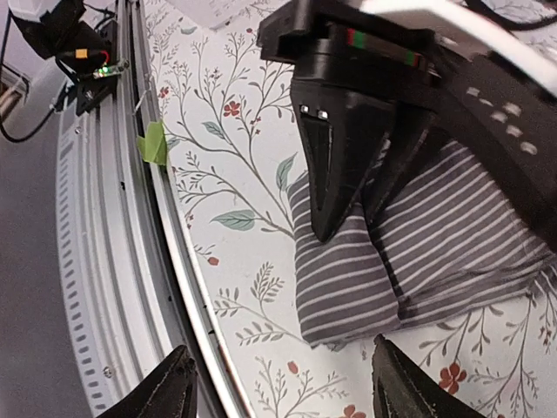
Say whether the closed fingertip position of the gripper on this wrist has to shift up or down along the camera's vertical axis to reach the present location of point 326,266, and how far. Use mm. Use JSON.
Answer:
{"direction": "up", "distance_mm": 25}

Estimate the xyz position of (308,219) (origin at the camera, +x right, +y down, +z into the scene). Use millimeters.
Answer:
(15, 7, 161)

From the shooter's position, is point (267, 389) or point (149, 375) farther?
point (267, 389)

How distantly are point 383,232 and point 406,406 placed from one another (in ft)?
0.333

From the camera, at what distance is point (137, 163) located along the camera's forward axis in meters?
0.258

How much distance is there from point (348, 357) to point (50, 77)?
0.646 m

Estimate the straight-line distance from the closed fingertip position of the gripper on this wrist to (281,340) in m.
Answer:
0.080

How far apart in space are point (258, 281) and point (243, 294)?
0.52 inches

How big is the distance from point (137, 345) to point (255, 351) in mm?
102

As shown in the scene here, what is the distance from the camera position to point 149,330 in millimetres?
199

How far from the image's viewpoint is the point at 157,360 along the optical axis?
190 millimetres

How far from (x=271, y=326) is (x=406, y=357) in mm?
108

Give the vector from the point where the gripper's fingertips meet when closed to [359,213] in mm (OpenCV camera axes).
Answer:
(37, -49, 45)

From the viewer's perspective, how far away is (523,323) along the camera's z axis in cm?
12.4

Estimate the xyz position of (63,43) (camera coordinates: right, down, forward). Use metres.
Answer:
(-0.272, -0.205, 0.265)

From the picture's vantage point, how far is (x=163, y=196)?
9.87 inches

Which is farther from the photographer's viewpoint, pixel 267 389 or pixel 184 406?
pixel 267 389

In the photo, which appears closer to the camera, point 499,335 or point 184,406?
point 184,406

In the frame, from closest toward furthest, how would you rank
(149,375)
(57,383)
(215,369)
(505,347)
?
(149,375) → (505,347) → (215,369) → (57,383)

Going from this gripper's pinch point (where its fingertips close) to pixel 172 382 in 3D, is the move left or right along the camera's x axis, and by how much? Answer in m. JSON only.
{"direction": "left", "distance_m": 0.032}

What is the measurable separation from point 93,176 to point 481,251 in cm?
33.6

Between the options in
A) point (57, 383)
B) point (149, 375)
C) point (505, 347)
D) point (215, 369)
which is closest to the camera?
point (149, 375)

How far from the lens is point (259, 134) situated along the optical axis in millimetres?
214

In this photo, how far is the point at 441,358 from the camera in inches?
5.35

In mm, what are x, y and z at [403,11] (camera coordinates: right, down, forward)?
(38, -60, 72)

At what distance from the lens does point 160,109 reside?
261 mm

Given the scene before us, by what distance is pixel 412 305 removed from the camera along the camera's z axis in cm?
14.3
